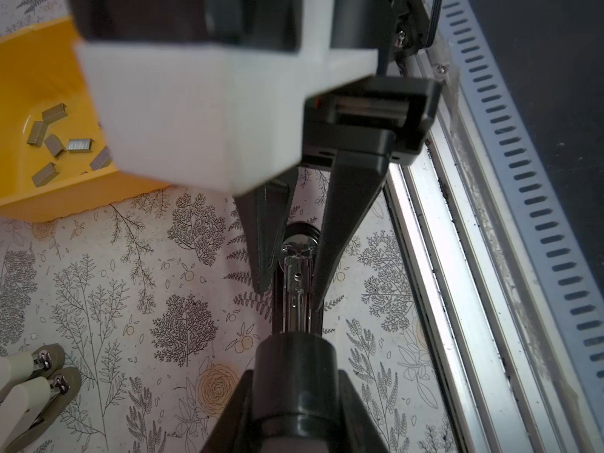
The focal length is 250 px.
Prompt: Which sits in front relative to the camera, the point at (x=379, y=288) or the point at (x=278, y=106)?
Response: That would be the point at (x=278, y=106).

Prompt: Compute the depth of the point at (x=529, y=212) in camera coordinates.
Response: The depth is 225 millimetres.

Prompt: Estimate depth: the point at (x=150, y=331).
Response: Approximately 232 millimetres.

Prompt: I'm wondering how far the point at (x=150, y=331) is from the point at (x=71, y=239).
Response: Around 132 millimetres.

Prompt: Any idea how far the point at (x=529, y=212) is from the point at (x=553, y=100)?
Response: My estimate is 107 millimetres.

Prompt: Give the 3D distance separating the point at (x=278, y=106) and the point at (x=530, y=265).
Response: Around 263 millimetres.

